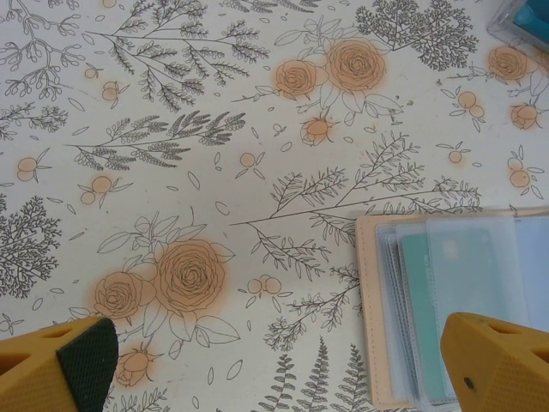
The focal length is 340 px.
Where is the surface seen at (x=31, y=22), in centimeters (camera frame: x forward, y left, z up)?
(22.6, 16.2, 12.4)

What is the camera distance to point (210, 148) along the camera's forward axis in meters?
0.212

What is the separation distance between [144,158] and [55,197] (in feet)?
0.190

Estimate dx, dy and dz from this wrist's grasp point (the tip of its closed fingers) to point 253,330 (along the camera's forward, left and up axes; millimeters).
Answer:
(97, 12, -36)

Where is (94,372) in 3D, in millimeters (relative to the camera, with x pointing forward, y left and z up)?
(84, 45, -42)

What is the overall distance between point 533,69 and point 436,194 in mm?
118

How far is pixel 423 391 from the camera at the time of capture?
0.179 metres

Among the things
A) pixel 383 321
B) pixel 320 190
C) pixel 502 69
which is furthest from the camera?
pixel 502 69

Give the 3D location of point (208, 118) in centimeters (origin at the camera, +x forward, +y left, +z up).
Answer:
(21.6, 4.0, 5.6)

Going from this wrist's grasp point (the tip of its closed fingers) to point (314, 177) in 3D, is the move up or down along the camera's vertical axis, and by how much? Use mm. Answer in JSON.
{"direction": "up", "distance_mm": 53}

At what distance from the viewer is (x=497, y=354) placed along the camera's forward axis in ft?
0.234

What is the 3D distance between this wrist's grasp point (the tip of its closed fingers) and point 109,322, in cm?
4.6

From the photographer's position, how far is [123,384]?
183 millimetres

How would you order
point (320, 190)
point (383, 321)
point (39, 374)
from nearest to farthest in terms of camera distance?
point (39, 374)
point (383, 321)
point (320, 190)

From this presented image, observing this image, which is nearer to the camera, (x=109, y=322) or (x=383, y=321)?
(x=109, y=322)

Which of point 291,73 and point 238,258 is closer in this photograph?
point 238,258

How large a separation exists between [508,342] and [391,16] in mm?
233

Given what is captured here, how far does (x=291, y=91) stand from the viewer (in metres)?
0.221

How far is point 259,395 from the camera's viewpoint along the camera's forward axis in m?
0.184

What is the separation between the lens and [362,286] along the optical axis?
0.189 metres

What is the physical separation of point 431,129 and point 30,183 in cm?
25.5

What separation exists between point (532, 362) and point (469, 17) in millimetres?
256

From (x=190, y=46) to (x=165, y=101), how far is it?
0.043m

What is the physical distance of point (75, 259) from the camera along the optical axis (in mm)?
196

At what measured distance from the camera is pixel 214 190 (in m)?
0.206

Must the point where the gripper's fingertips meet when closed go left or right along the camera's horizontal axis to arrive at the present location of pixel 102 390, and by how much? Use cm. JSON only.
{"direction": "left", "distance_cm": 4.6}

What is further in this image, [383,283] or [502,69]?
[502,69]
